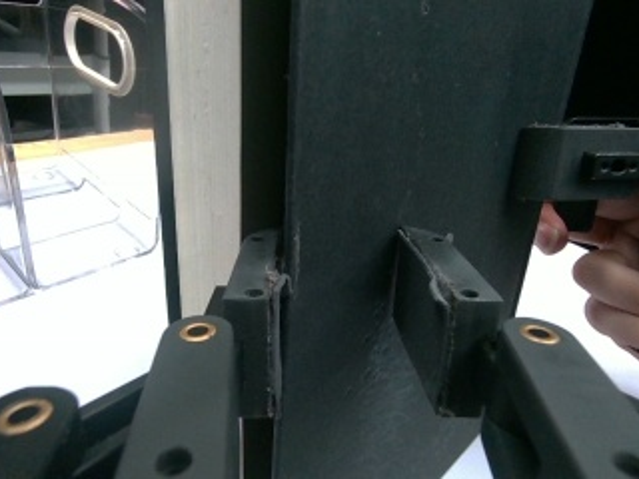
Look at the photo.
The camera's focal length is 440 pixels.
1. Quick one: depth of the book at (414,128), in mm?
111 millimetres
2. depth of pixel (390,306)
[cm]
12.0 centimetres
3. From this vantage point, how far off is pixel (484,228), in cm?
16.6 centimetres
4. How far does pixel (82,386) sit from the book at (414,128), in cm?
20.8 centimetres
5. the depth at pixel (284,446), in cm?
9.7 centimetres
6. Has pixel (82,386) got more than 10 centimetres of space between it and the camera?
Yes
